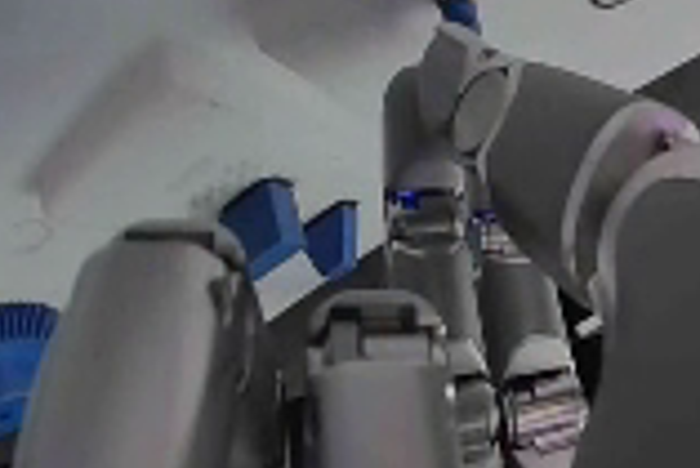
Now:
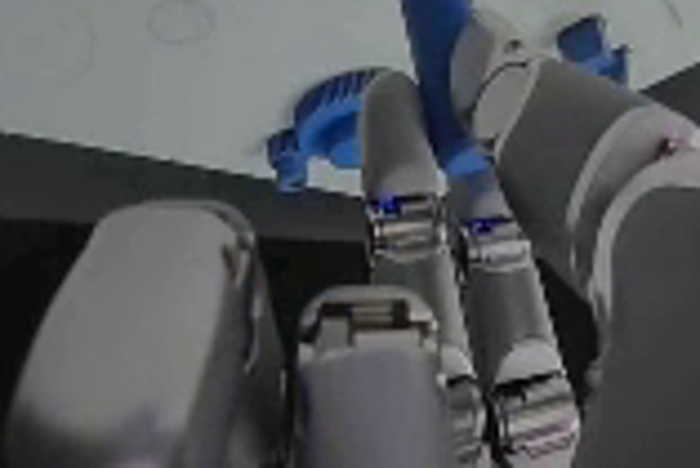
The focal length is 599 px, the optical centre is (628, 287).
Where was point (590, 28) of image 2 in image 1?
[267, 200]
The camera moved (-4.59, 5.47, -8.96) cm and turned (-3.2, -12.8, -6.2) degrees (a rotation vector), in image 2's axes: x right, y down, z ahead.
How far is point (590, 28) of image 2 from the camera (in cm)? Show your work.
In image 1: (267, 200)
Lens distortion: too large to triangulate
Depth ≈ 25.7 cm
